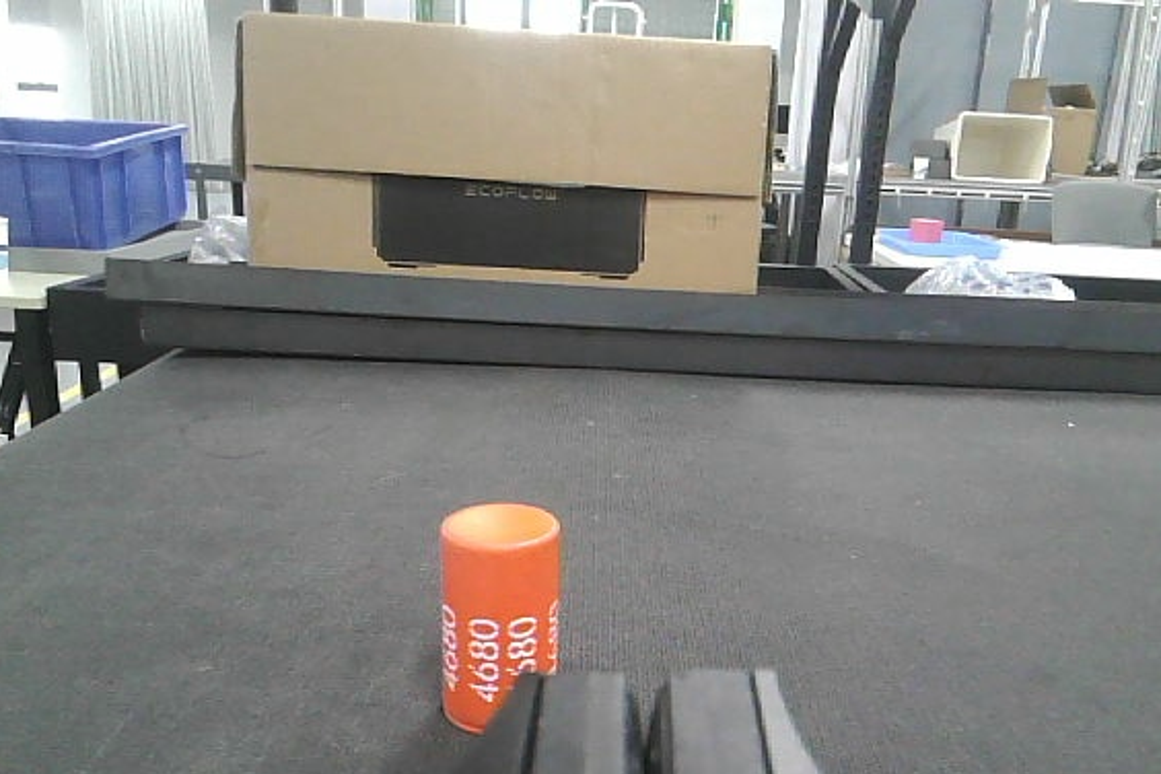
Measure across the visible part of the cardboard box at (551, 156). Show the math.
Actual size ~ 46.3 cm
Edge pixels: (236, 139), (770, 169)
Size in pixels = sqrt((770 - 236)**2 + (169 - 139)**2) = 535 px
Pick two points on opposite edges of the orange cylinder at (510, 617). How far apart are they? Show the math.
Actual size ~ 4.4 cm
Edge pixels: (441, 617), (558, 617)
Size in pixels = 558 - 441 = 117 px
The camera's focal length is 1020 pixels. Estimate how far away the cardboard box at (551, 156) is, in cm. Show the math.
Depth = focal length * actual size / size in pixels = 1020 * 46.3 / 535 = 88.3 cm
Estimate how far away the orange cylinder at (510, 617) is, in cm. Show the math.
Depth = focal length * actual size / size in pixels = 1020 * 4.4 / 117 = 38.4 cm
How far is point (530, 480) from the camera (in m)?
0.646
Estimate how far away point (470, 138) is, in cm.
86.2
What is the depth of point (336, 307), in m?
0.872
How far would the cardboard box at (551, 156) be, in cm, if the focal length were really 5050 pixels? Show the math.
Depth = focal length * actual size / size in pixels = 5050 * 46.3 / 535 = 437.0 cm
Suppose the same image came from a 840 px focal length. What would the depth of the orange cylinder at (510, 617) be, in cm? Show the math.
Depth = focal length * actual size / size in pixels = 840 * 4.4 / 117 = 31.6 cm
